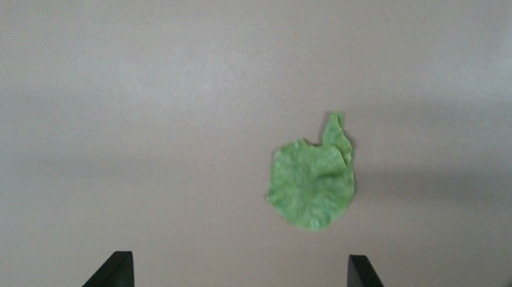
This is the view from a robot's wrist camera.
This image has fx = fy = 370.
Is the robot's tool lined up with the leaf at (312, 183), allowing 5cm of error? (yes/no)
No

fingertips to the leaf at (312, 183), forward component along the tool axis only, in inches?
About 11.4in

